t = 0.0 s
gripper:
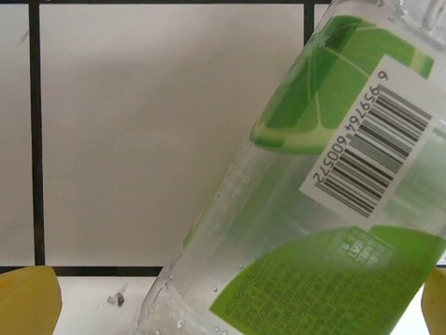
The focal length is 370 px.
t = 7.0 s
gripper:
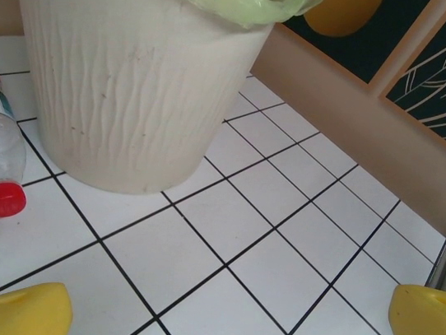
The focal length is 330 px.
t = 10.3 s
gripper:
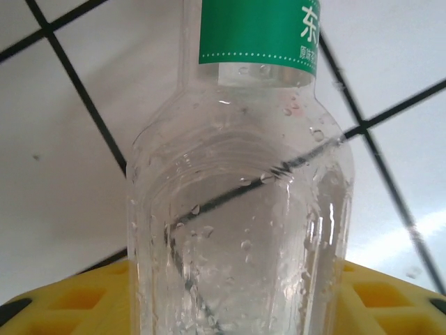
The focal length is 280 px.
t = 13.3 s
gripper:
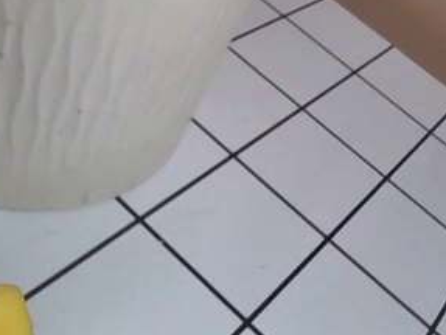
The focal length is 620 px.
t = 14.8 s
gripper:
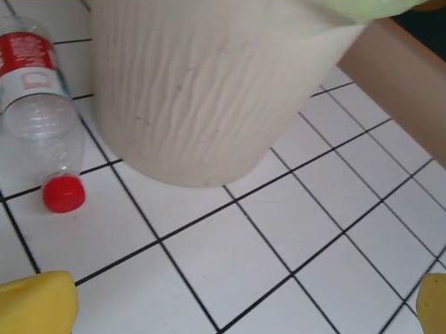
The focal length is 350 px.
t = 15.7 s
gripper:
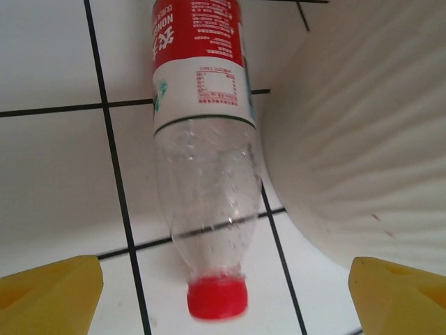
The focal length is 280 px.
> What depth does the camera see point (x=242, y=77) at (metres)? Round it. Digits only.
0.16
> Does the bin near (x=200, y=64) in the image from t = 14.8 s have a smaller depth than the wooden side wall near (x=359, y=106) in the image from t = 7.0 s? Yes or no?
yes
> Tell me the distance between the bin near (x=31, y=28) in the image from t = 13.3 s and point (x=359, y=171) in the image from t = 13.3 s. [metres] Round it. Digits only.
0.32
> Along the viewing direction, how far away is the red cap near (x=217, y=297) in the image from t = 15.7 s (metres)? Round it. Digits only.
0.14
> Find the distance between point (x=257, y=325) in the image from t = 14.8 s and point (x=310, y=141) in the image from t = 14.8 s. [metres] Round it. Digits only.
0.28
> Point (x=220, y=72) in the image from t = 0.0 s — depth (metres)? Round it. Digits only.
0.13
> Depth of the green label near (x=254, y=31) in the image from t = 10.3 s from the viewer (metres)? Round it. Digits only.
0.09
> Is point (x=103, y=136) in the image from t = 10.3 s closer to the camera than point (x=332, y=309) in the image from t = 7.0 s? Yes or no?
yes
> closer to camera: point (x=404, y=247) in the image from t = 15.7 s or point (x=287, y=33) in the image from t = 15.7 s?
point (x=404, y=247) in the image from t = 15.7 s
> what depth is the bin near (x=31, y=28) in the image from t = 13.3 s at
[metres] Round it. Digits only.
0.29
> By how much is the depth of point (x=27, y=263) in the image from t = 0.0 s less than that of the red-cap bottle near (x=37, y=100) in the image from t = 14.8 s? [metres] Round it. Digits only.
0.18
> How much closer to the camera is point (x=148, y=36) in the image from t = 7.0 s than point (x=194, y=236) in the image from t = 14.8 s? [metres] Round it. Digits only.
0.11
